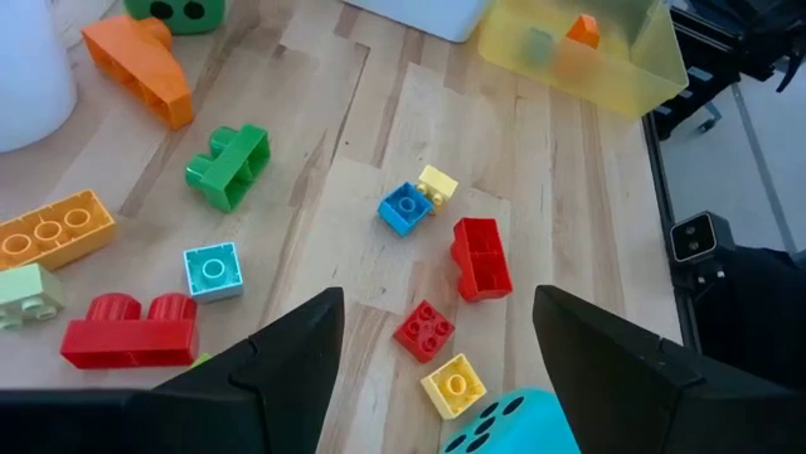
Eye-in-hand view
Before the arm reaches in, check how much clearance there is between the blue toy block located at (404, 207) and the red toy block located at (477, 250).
26 millimetres
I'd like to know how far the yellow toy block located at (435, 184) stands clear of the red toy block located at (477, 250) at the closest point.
22 millimetres
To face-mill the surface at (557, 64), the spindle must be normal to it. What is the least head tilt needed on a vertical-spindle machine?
89°
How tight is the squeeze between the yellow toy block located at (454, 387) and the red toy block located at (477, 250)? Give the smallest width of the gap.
41 millimetres
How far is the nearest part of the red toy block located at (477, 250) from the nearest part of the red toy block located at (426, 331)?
22 millimetres
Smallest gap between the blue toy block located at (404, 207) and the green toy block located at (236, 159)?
97 millimetres
